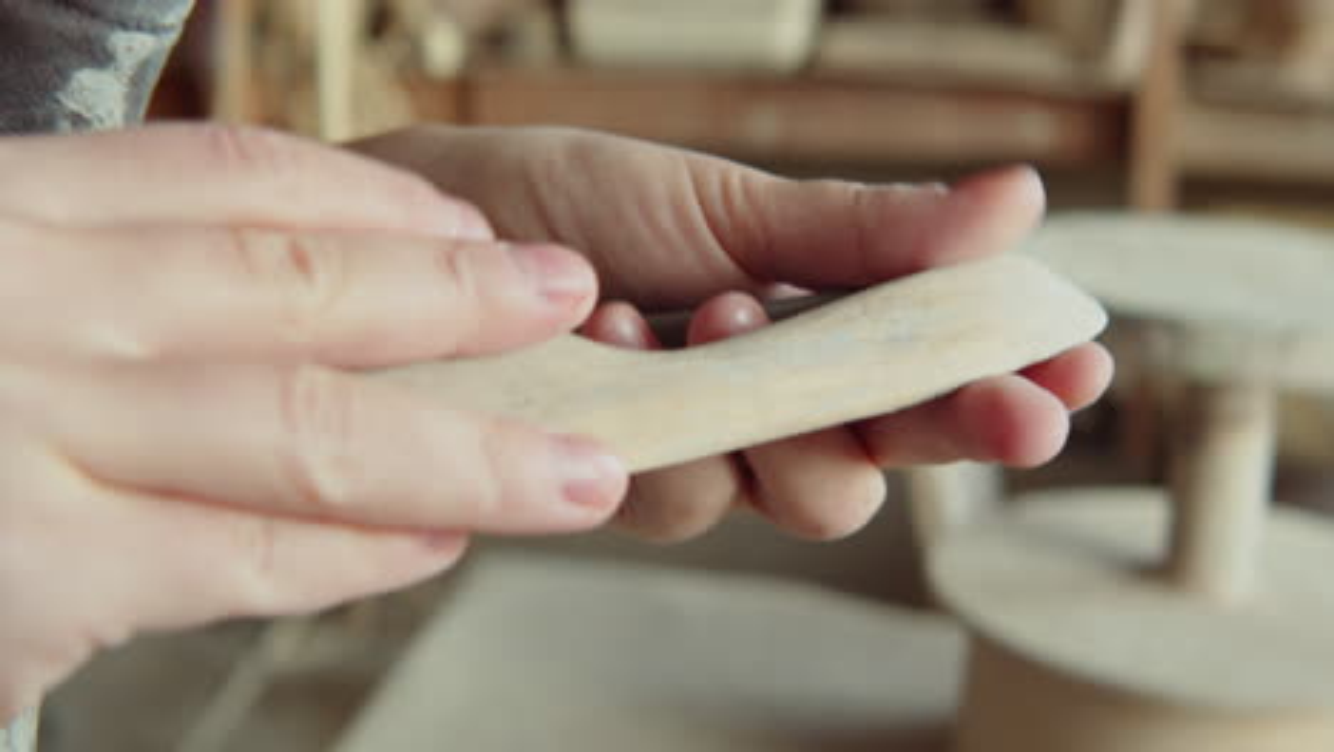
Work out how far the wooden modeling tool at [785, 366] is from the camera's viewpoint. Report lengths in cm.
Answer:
41.8cm
